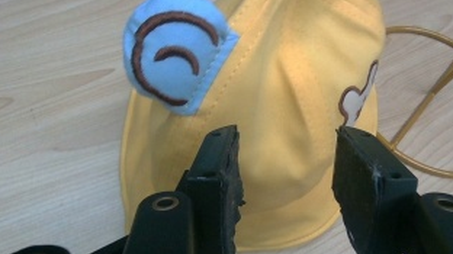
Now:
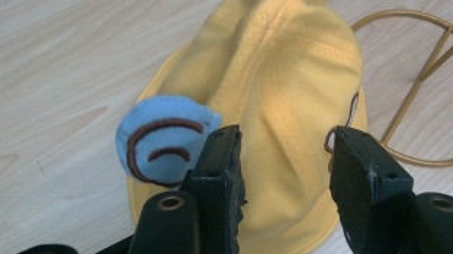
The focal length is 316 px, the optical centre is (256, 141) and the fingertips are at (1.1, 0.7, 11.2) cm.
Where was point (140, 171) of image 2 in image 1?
[143, 74]
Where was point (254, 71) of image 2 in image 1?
[278, 1]
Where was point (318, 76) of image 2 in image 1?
[339, 34]
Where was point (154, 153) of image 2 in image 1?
[162, 51]
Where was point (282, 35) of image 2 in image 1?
out of view
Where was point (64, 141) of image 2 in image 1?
[64, 94]
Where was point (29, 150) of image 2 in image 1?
[25, 97]
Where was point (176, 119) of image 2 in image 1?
[192, 16]
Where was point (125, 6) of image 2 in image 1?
out of view
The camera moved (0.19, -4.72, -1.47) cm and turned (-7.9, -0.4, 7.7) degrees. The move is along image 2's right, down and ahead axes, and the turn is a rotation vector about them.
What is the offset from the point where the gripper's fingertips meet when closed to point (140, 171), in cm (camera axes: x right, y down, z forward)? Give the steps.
Match in image 1: (143, 74)
Lens distortion: small
With the camera's turn undone = (143, 74) rotated by (7.9, 0.4, -7.7) degrees = (130, 44)
Parallax in y = 44 - 171 = -127 px
Pixels from centre = 44 - 141 = -97 px
Depth = (focal length · move down - pixels from centre · move ahead) / parallax = (316 · (-4.72) - (-97) · (-1.47)) / (-127) = (-1491.52 - 142.59) / (-127) = -1634.11 / (-127) = 12.9 cm
Right of the camera = (x - centre x) · depth / focal length = (140 - 256) · 12.9 / 316 = -4.7 cm
Down from the camera = (y - centre y) · depth / focal length = (171 - 141) · 12.9 / 316 = 1.2 cm
From the fingertips = (right, down, depth) - fingertips = (-4.7, 1.2, 12.9) - (1.1, 0.7, 11.2) = (-5.8, 0.5, 1.7) cm
Is that point where the fingertips would close? no
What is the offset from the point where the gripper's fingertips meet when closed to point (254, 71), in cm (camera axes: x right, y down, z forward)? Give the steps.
Match in image 1: (278, 1)
Lens distortion: small
With the camera's turn undone = (278, 1) rotated by (7.9, 0.4, -7.7) degrees = (258, -57)
Parallax in y = -57 - 71 = -128 px
Pixels from centre = -57 - 141 = -198 px
Depth = (focal length · move down - pixels from centre · move ahead) / parallax = (316 · (-4.72) - (-198) · (-1.47)) / (-128) = (-1491.52 - 291.06) / (-128) = -1782.58 / (-128) = 13.9 cm
Right of the camera = (x - centre x) · depth / focal length = (254 - 256) · 13.9 / 316 = -0.1 cm
Down from the camera = (y - centre y) · depth / focal length = (71 - 141) · 13.9 / 316 = -3.1 cm
From the fingertips = (right, down, depth) - fingertips = (-0.1, -3.1, 13.9) - (1.1, 0.7, 11.2) = (-1.2, -3.8, 2.7) cm
Is that point where the fingertips would close? no
